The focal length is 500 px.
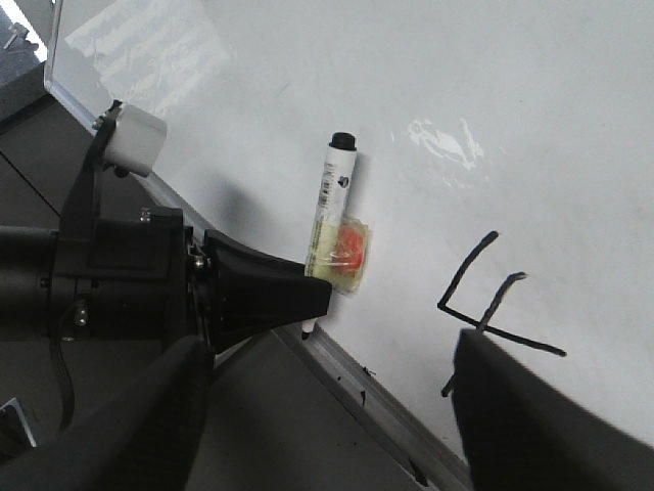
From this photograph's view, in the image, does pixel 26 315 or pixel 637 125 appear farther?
pixel 26 315

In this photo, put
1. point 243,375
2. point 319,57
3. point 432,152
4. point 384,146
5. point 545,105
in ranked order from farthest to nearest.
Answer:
point 243,375 > point 319,57 > point 384,146 > point 432,152 > point 545,105

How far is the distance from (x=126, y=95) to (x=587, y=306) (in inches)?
18.09

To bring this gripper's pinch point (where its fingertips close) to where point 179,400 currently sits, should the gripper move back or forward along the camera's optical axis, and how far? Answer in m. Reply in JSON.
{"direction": "back", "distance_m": 0.023}

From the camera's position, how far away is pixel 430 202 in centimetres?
26.3

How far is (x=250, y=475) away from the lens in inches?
45.71

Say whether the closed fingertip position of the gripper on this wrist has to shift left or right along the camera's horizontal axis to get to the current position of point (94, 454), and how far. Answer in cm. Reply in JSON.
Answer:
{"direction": "left", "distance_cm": 3.2}

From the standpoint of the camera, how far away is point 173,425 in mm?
92

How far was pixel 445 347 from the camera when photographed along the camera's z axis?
0.260 meters

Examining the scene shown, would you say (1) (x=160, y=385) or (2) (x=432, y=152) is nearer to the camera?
(1) (x=160, y=385)

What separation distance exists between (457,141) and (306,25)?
138 millimetres

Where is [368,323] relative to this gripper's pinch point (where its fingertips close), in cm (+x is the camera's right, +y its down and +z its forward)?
(2.1, 2.1, 17.9)

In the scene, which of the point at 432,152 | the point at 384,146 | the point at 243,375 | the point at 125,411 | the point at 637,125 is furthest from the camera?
the point at 243,375

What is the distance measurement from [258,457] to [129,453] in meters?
1.216

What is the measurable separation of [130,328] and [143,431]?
167 millimetres

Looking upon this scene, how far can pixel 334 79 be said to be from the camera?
30.6 centimetres

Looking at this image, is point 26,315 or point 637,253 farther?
point 26,315

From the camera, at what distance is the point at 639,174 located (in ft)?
0.644

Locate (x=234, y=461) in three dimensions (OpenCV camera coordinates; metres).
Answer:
(-0.228, 0.536, 1.190)

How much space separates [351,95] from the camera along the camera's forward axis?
0.298 m

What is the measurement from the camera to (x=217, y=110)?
0.400 m

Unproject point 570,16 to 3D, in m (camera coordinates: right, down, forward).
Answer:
(0.100, -0.091, 0.211)

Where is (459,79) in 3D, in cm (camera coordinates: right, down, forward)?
(6.3, -7.7, 24.8)

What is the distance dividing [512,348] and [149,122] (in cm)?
20.0

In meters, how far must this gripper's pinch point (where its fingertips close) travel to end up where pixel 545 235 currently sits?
0.145

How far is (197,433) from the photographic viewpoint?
0.105 m
